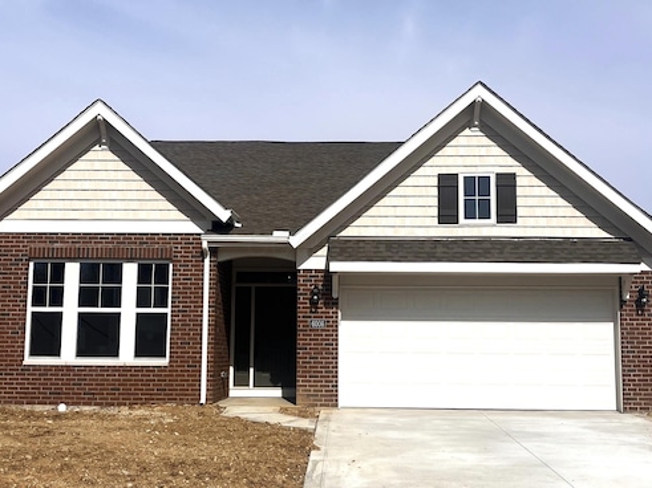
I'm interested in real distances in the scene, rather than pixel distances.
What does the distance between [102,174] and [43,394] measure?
4002mm

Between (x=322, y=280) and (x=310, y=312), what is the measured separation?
60cm

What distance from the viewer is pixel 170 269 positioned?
1363 centimetres

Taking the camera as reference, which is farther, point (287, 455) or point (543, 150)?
point (543, 150)

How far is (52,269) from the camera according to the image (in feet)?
45.1

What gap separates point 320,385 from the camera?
43.9 feet

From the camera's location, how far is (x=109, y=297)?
13607 mm

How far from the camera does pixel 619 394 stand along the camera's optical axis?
13.3 m

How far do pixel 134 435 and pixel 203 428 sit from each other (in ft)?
3.57

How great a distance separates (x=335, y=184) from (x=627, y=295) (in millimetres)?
6330

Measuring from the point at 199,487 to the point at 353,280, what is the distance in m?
6.75

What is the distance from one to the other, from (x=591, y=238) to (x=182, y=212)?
23.7 feet

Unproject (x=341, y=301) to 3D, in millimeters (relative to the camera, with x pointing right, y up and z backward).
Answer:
(285, -1031, -13756)

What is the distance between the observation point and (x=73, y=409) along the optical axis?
1328 cm

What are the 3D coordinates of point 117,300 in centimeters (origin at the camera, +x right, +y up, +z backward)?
(-366, -99, -1359)

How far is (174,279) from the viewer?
1358 centimetres

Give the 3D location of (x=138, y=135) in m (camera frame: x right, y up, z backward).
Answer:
(-3.25, 1.88, -13.42)

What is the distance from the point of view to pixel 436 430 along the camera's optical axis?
36.6 feet

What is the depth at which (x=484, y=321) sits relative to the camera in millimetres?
13700

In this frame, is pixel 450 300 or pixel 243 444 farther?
pixel 450 300
